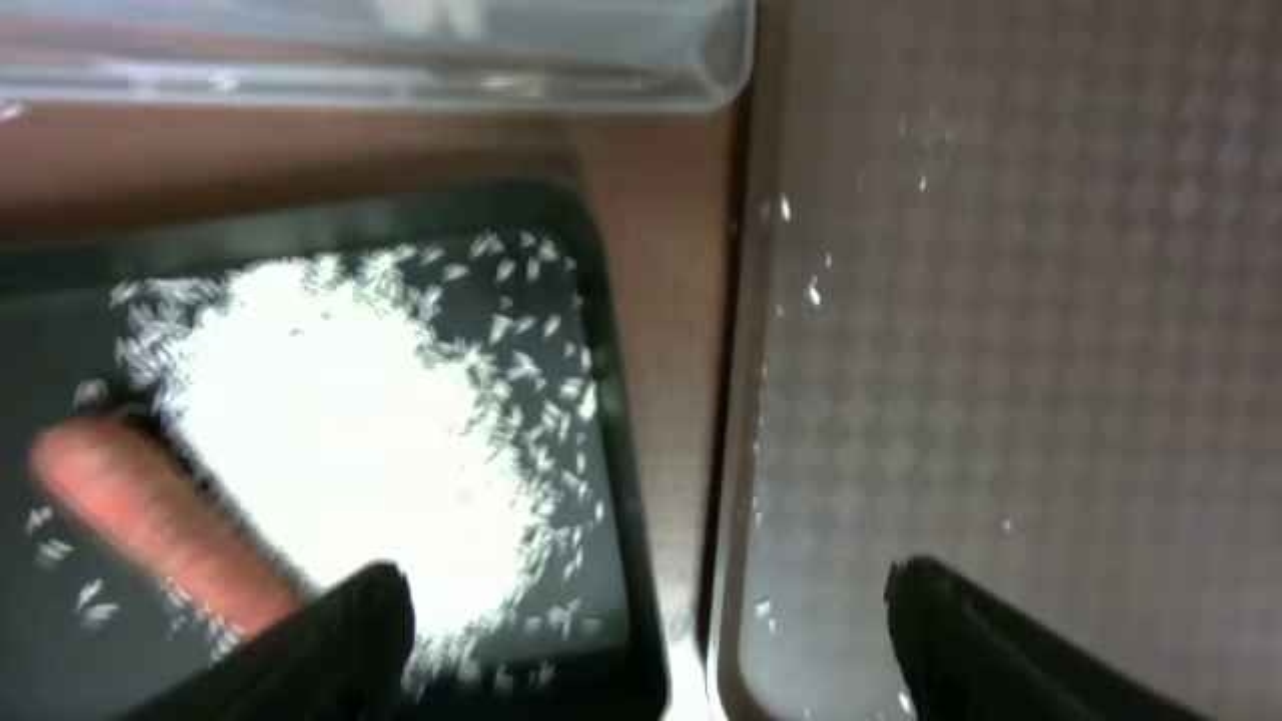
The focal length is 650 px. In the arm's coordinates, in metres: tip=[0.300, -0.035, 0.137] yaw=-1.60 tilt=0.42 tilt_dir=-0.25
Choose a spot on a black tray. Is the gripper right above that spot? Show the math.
Black tray: pixel (77, 673)
Going straight down, the gripper lands at: (603, 433)
Gap right in the image ≈ -0.186 m
Gap up in the image ≈ -0.086 m
Image right, in the arm's axes = (cos(yaw), sin(yaw)) = (cos(-1.60), sin(-1.60)) = (-0.029, -1.000)
Image up, in the arm's axes = (-sin(yaw), cos(yaw)) = (1.000, -0.029)
Move = gap right × image right + gap up × image up = -0.186 × (-0.029, -1.000) + (-0.086) × (1.000, -0.029) = (-0.081, 0.188) m
New position = tip + move = (0.300, -0.035) + (-0.081, 0.188) = (0.219, 0.153) m
Length of the move = √((-0.081)² + 0.188²) = 0.205 m
Lined up (within 0.02 m)? 0.205 ≥ 0.02, so no
